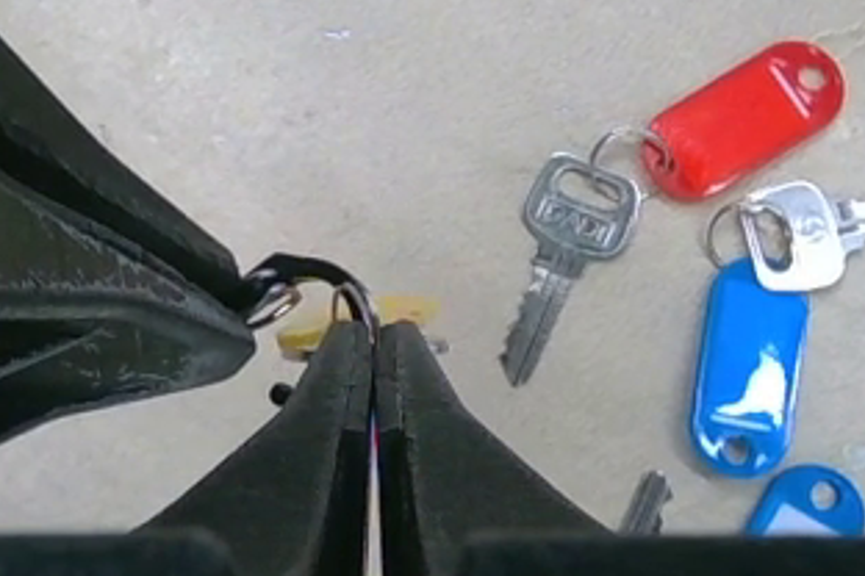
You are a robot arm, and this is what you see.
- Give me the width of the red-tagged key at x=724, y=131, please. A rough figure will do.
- I'd put it at 2 centimetres.
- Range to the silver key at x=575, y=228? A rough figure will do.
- Approximately 25 centimetres.
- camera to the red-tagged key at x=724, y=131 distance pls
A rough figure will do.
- The red-tagged key at x=724, y=131 sits about 24 centimetres away.
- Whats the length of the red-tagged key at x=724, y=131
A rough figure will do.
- Looks like 5 centimetres.
